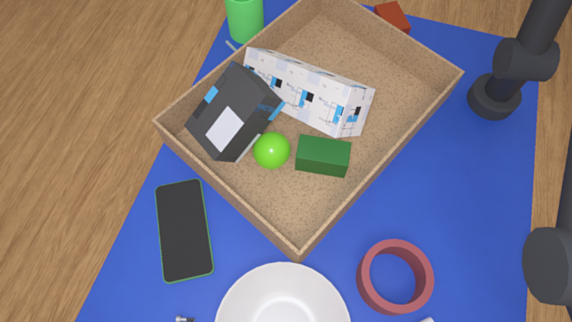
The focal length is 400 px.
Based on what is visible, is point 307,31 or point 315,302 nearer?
point 315,302

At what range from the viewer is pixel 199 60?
149.3cm

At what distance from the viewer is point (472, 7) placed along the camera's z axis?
161.3 cm

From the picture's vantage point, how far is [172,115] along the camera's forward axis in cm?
63.0

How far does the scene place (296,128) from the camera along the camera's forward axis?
26.79 inches

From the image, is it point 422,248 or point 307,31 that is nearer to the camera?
point 422,248

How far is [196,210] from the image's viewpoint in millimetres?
613

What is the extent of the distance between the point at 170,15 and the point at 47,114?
0.592 metres

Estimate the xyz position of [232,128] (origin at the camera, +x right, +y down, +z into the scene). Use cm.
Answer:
(-7.5, -4.5, 55.9)

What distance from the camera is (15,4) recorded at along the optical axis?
1.605 meters

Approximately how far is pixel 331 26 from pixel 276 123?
241 millimetres

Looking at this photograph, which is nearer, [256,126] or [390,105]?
[256,126]

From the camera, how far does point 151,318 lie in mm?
556

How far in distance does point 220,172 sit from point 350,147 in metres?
0.210

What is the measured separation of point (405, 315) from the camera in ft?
1.834

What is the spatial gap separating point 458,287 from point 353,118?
28.6cm

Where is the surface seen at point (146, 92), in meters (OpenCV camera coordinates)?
(-0.499, -0.245, 1.431)
